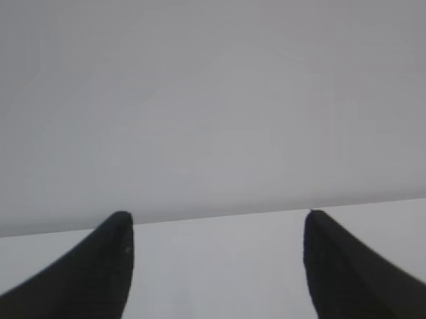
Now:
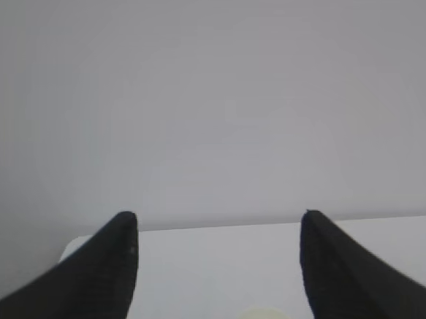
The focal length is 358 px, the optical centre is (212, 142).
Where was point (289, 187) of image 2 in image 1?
[241, 167]
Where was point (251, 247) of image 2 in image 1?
[188, 254]
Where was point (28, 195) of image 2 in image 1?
out of view
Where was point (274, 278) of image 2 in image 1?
[223, 299]
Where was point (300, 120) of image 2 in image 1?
[258, 62]
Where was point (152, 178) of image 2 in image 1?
[32, 153]
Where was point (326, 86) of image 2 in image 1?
[295, 9]
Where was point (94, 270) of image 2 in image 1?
on the gripper
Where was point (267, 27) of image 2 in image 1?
out of view
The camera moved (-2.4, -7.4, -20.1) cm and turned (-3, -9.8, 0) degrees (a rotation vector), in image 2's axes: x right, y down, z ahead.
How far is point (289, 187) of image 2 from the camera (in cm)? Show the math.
Same point in image 1: (241, 167)
Lens distortion: small
With the camera's turn undone = (241, 167) rotated by (3, 9.8, 0) degrees = (304, 149)
Shift in y = 149 - 187 = -38 px
Pixels from centre = 149 - 142 = 7 px
Depth = (focal length * move down - pixels from centre * move ahead) / shift = (358 * (-7.4) - 7 * (-20.1)) / (-38) = (-2649.2 - (-140.7)) / (-38) = -2508.5 / (-38) = 66.0 cm
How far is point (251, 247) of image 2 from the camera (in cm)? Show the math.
Same point in image 1: (188, 254)
Lens distortion: small
With the camera's turn undone = (188, 254) rotated by (3, 9.8, 0) degrees = (249, 234)
Shift in y = 234 - 247 = -13 px
Pixels from centre = 234 - 142 = 92 px
Depth = (focal length * move down - pixels from centre * move ahead) / shift = (358 * (-7.4) - 92 * (-20.1)) / (-13) = (-2649.2 - (-1849.2)) / (-13) = -800 / (-13) = 61.5 cm
